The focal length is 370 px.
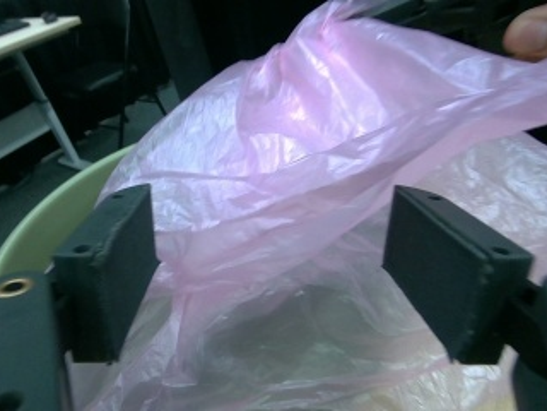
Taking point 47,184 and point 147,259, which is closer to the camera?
point 147,259

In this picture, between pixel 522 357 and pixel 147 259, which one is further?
pixel 147 259

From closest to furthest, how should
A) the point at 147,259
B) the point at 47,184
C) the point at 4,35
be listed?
1. the point at 147,259
2. the point at 4,35
3. the point at 47,184

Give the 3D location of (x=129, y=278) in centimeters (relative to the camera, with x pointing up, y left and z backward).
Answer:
(-1.7, 3.4, -8.4)

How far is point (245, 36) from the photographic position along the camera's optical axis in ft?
4.31

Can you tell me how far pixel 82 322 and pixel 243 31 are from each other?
139.3 cm

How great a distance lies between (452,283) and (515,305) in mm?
12

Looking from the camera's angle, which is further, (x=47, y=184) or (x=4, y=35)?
(x=47, y=184)

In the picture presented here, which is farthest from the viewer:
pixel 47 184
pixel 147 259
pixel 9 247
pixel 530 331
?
pixel 47 184

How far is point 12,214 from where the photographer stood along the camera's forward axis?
5.448ft

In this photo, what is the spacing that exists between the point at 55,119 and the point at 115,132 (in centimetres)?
40.4

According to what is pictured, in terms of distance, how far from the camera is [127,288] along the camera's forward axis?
83 millimetres

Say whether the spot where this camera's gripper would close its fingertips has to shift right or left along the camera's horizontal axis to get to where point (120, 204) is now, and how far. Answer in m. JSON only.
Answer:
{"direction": "left", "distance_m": 0.038}

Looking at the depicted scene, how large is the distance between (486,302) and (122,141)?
1998 millimetres

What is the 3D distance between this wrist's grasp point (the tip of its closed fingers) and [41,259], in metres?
0.18

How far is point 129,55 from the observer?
68.44 inches

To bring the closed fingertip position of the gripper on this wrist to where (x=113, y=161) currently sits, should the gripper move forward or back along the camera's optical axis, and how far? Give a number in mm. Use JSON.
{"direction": "forward", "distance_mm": 147}

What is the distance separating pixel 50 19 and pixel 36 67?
493mm

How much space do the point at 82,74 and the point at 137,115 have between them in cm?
47.4

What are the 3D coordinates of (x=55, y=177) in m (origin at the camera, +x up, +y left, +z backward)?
(0.150, 1.158, -1.870)

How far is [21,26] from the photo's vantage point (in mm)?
1394

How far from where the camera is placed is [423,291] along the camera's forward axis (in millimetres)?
94

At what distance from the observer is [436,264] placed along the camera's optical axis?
86mm

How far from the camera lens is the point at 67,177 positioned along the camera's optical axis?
1.86 m

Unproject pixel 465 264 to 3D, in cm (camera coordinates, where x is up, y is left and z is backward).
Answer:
(-1.2, -3.8, -7.7)

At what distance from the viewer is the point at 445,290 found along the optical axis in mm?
85

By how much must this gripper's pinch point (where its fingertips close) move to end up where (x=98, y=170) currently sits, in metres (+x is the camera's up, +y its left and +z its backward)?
(0.033, 0.125, -0.142)
